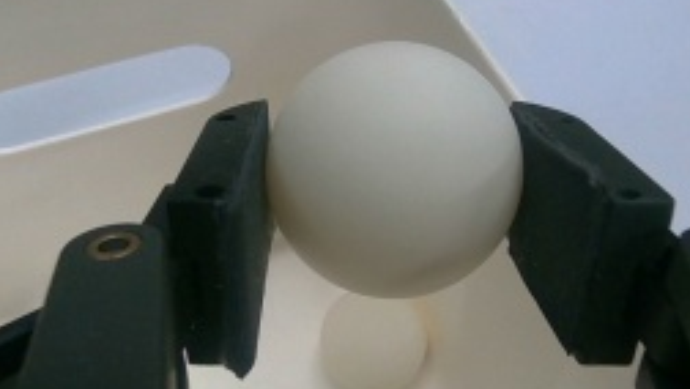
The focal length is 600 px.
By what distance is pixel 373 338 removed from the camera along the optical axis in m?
0.24

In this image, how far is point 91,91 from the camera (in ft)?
1.02

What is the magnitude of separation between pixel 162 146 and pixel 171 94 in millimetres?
120

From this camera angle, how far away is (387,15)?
160 mm

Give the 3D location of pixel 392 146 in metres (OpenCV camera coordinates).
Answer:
(0.008, -0.008, 0.097)

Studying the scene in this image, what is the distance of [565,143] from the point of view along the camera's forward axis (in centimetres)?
9.3

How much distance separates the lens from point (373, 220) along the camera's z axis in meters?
0.10

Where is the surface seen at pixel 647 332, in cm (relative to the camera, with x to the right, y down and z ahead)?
(4.1, 1.9, 8.0)

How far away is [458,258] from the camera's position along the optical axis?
0.10 m

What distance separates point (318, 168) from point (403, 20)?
0.239 ft

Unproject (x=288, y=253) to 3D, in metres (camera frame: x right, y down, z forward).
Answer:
(-0.025, 0.026, 0.262)

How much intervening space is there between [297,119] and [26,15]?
0.10 m

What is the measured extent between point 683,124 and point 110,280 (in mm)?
320

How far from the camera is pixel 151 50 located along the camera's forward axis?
174 mm

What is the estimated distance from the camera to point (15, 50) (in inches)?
6.27

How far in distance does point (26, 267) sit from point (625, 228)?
0.701 ft

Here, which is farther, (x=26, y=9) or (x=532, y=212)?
(x=26, y=9)

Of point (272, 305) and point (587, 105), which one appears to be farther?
point (587, 105)

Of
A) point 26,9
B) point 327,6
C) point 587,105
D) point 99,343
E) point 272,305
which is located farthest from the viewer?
point 587,105

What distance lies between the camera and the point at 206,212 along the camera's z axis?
0.08 meters

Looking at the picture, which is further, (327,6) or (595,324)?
(327,6)

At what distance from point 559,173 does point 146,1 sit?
122mm

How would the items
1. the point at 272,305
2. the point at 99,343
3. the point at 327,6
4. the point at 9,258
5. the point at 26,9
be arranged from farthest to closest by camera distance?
the point at 272,305 → the point at 9,258 → the point at 327,6 → the point at 26,9 → the point at 99,343
